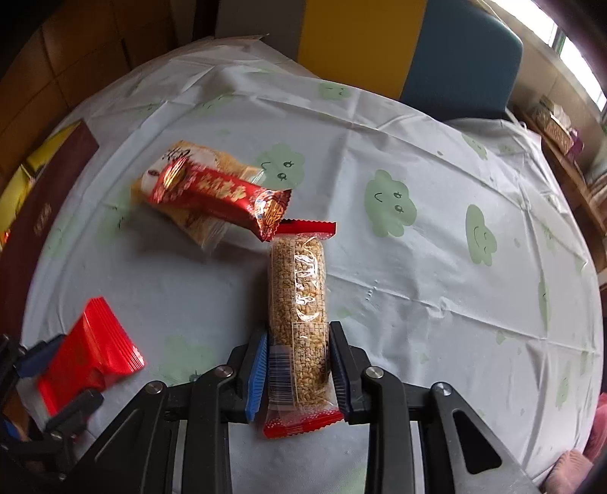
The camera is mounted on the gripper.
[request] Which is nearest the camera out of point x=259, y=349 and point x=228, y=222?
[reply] point x=259, y=349
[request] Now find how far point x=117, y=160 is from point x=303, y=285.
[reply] 24.5 cm
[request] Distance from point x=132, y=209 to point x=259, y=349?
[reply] 15.3 cm
